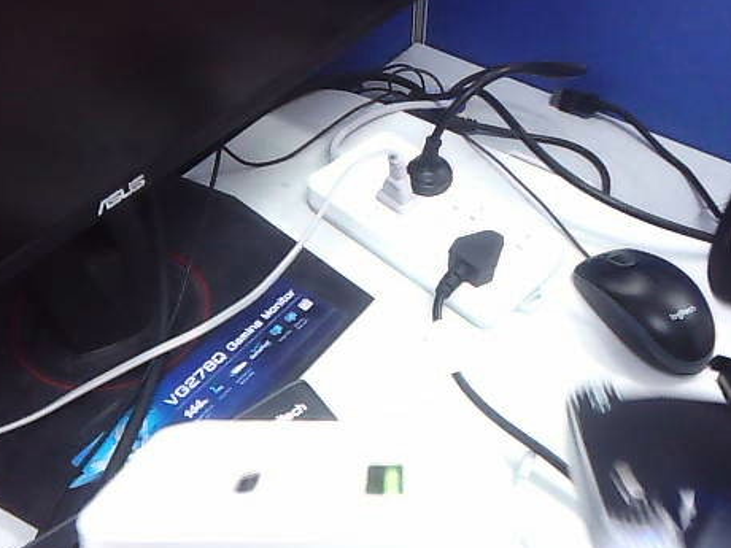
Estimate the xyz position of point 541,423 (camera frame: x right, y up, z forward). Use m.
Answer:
(0.109, -0.092, 0.437)

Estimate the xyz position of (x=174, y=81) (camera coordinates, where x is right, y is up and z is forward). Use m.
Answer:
(-0.090, 0.090, 0.351)

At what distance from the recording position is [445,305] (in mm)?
496

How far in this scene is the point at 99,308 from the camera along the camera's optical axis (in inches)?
16.88

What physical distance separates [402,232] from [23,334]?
9.92 inches

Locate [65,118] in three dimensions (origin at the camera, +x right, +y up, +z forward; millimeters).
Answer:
(-124, 64, 312)

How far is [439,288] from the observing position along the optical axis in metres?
0.459

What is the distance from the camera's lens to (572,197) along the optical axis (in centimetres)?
58.3

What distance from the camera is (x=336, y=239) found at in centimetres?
53.7

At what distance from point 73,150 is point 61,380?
0.169 metres

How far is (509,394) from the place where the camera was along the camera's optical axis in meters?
0.451

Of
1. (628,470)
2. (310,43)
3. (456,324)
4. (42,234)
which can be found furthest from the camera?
(456,324)

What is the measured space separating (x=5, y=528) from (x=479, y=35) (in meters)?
0.641

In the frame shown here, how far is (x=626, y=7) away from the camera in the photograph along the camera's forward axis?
2.207 feet

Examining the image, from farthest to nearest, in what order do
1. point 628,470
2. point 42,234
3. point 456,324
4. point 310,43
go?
point 456,324
point 310,43
point 42,234
point 628,470

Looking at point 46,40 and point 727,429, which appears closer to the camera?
point 727,429

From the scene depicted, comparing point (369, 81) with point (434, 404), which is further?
point (369, 81)

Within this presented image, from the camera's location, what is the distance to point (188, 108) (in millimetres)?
368

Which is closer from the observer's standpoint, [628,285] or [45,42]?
[45,42]

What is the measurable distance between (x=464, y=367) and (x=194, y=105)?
22.8 cm

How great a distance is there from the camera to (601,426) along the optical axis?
247mm

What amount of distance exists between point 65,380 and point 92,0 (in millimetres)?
229

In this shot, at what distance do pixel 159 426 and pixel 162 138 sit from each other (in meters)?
0.162
